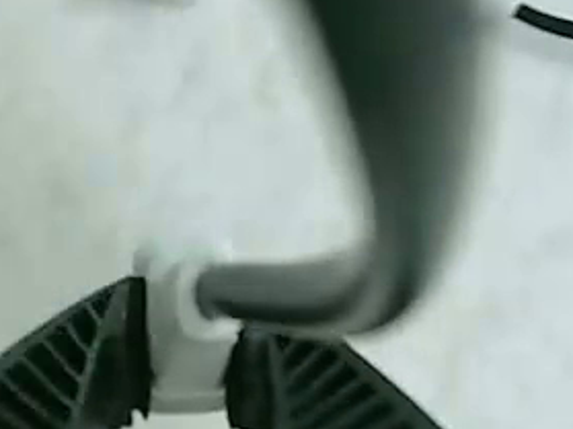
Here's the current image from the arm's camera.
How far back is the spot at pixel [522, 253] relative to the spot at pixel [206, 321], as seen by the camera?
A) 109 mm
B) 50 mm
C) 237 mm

A

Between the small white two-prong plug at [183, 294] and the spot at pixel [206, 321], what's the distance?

5 mm.

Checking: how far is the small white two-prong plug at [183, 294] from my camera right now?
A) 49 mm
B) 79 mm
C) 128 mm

C

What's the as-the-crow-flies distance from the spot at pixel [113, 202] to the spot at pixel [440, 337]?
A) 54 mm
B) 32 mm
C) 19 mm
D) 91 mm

D

